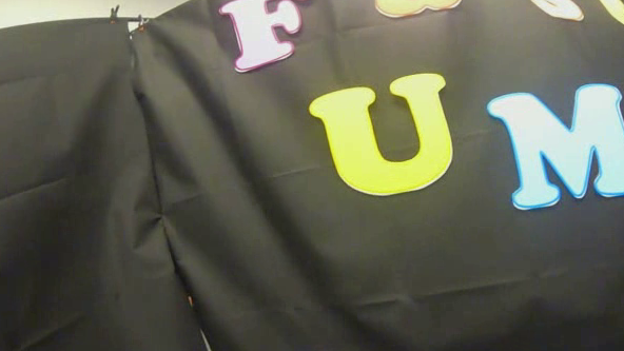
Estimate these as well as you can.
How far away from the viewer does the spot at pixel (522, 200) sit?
About 67.9 cm
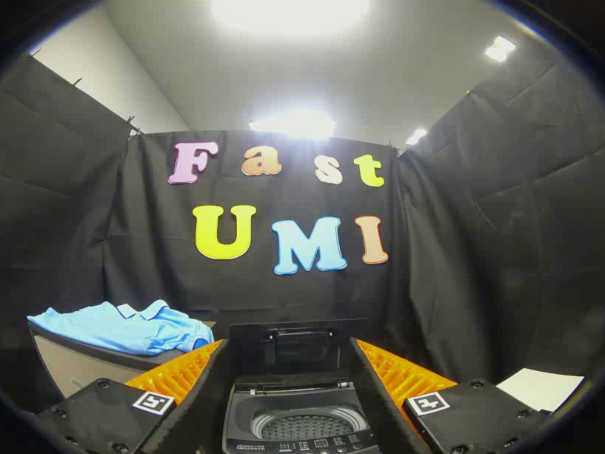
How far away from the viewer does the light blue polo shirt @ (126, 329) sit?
About 33.9 cm
